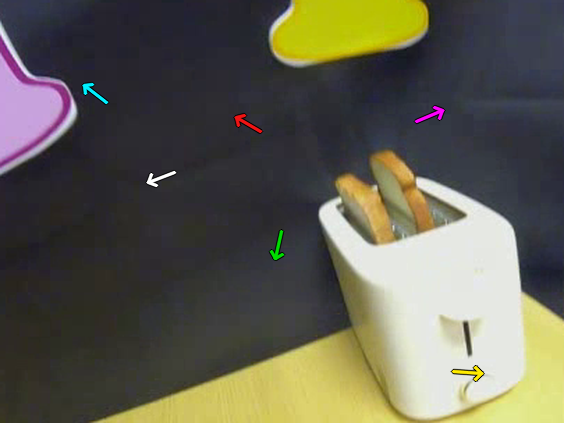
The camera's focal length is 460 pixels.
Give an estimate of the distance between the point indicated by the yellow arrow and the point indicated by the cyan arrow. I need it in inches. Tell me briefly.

Looks like 15.3 inches.

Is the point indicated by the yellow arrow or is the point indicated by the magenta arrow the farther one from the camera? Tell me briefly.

The farther one is the point indicated by the magenta arrow.

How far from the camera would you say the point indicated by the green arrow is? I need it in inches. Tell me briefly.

It's roughly 17.0 inches from the lens.

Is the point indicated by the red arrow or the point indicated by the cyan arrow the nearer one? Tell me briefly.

The point indicated by the cyan arrow is in front.

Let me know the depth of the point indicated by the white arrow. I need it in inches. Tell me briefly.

Its depth is about 14.3 inches.

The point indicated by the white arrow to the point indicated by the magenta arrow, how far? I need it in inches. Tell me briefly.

Close to 11.3 inches.

